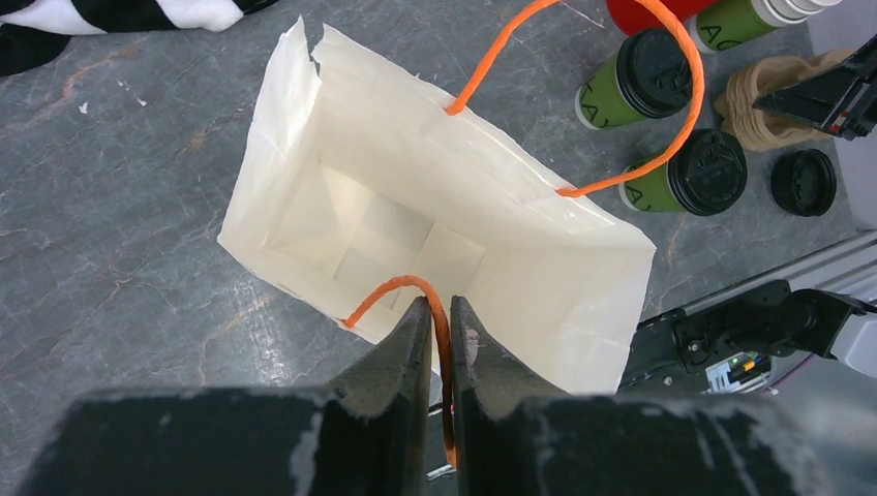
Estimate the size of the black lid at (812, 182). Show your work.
True size ≈ 9.3 cm
Edge pixels: (770, 182), (836, 182)
Apparent size = 836 - 770 = 66 px
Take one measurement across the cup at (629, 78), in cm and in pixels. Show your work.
True size ≈ 7.5 cm
Edge pixels: (623, 44), (638, 120)
Apparent size = √((638 - 623)² + (120 - 44)²) = 77 px
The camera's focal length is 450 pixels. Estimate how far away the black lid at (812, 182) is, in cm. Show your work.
Distance from the camera = focal length · true size / apparent size = 450 · 9.3 / 66 = 63.4 cm
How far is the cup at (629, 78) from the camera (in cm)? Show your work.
Distance from the camera = focal length · true size / apparent size = 450 · 7.5 / 77 = 43.8 cm
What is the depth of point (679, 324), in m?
0.570
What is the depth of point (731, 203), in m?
0.456
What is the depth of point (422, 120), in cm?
25.5
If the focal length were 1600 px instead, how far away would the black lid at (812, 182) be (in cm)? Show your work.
Distance from the camera = focal length · true size / apparent size = 1600 · 9.3 / 66 = 225.5 cm
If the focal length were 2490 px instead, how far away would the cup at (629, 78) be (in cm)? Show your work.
Distance from the camera = focal length · true size / apparent size = 2490 · 7.5 / 77 = 242.5 cm
